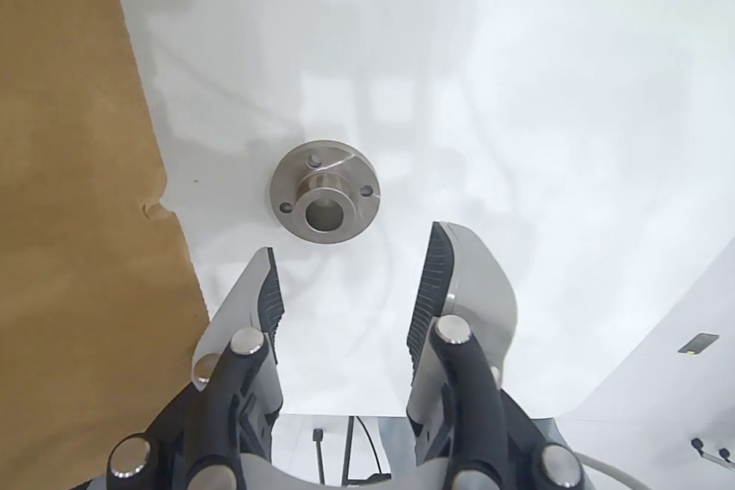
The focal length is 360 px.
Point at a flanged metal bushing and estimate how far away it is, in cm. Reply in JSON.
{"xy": [322, 189], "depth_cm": 17.7}
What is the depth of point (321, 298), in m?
0.231
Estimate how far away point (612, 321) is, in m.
0.258
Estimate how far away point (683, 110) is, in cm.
16.9
